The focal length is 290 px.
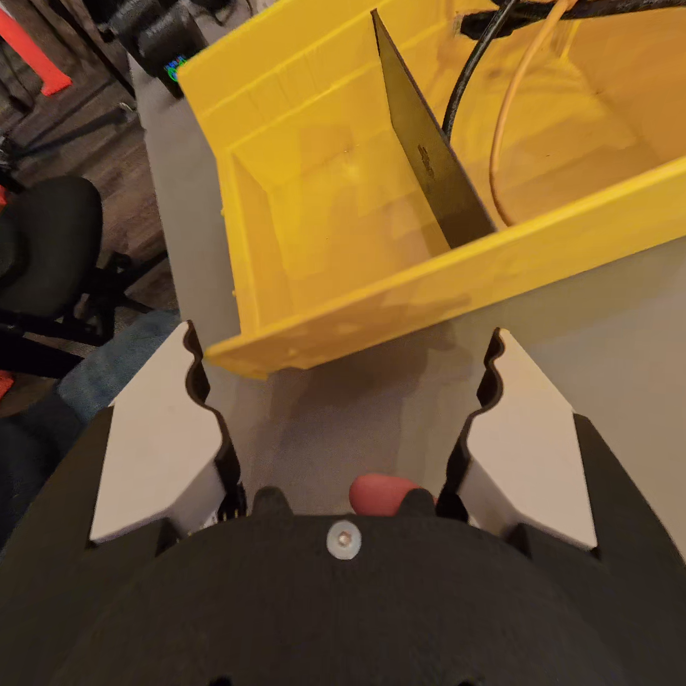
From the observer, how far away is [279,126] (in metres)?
0.238

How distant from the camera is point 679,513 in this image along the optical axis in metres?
0.139

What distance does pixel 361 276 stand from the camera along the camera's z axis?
223mm

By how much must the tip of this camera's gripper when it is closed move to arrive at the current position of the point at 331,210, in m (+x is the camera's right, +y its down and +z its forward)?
(-0.011, -0.100, 0.098)

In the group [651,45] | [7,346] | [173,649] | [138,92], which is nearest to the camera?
[173,649]

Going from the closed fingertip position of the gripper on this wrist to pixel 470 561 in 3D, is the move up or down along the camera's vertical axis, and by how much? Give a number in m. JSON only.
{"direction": "down", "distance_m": 0.051}

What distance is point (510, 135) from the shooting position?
216 mm

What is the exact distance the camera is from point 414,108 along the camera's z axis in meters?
0.181

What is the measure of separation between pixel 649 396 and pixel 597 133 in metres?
0.177

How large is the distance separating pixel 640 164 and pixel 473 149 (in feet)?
0.335

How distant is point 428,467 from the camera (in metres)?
0.179

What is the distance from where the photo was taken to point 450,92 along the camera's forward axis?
23.2cm

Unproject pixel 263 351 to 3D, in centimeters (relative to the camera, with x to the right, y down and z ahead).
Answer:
(-4.2, 0.5, 15.0)

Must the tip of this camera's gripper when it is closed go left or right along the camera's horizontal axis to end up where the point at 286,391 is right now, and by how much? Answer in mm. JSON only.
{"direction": "left", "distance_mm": 44}

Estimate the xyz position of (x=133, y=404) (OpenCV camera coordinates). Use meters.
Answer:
(-0.059, 0.017, 0.081)

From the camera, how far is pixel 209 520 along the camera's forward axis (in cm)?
6.7

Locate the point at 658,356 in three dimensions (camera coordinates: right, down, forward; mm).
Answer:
(173, 7, 158)

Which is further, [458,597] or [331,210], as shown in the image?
[331,210]

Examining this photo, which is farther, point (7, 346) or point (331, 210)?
point (7, 346)

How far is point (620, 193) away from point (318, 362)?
6.09 inches

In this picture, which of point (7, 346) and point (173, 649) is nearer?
point (173, 649)

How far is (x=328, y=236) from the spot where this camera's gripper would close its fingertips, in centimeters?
11.9

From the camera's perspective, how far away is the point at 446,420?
182 millimetres

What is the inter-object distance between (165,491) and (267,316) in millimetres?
144

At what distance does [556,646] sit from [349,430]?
6.43 inches

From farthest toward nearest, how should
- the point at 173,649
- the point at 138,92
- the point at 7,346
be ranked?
1. the point at 138,92
2. the point at 7,346
3. the point at 173,649

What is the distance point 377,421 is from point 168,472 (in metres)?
0.148
